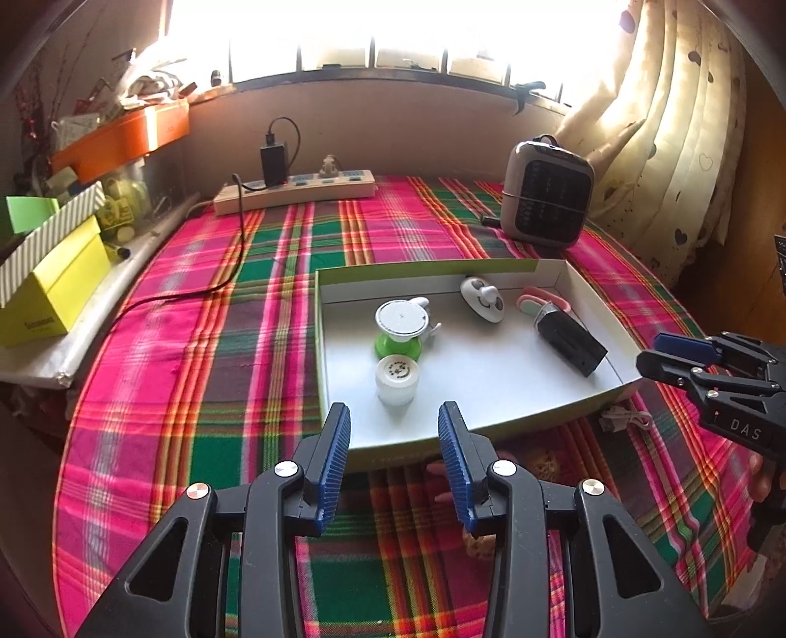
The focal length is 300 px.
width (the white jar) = 2.5 cm
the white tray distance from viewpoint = 19.8 cm
